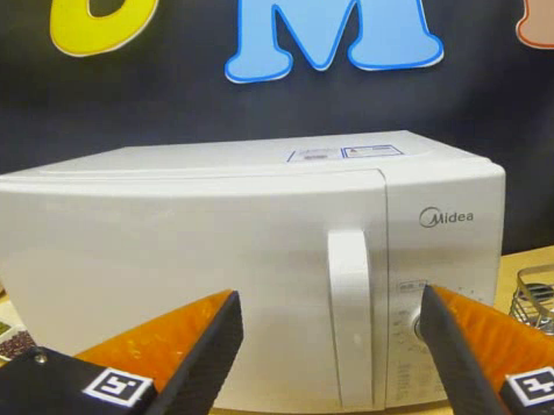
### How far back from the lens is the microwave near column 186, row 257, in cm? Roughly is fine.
about 22 centimeters

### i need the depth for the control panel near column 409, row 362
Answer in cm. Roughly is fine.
about 23 centimeters

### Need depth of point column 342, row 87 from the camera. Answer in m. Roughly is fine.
about 0.50 meters

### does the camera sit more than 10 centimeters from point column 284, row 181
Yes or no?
yes

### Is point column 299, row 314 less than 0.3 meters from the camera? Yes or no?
yes

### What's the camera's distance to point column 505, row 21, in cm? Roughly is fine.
about 42 centimeters

